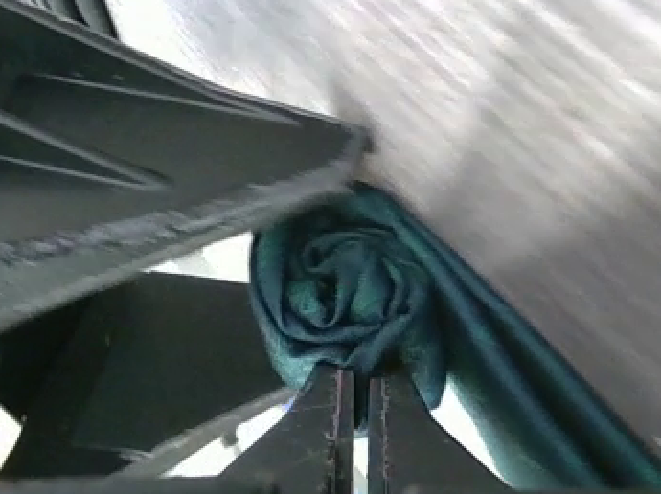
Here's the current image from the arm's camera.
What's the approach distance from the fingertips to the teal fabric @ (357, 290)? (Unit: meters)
0.008
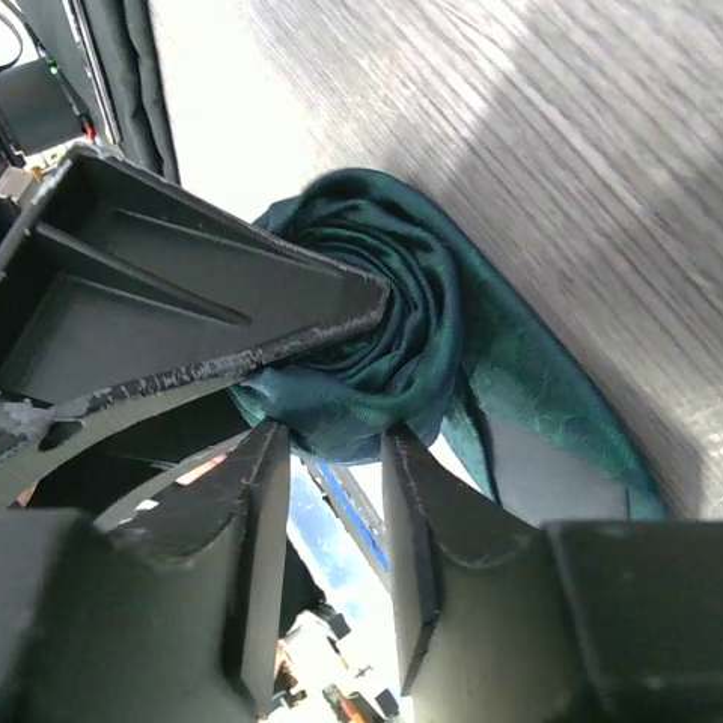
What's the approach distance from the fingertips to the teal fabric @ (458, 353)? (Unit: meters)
0.010
